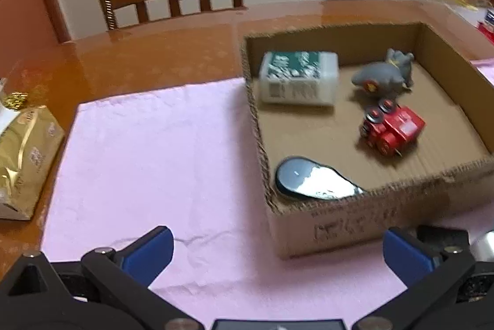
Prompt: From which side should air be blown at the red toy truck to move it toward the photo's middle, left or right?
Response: Right.

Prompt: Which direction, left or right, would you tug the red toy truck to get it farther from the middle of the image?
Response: Right.

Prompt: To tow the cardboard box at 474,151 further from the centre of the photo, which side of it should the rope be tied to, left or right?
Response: Right.

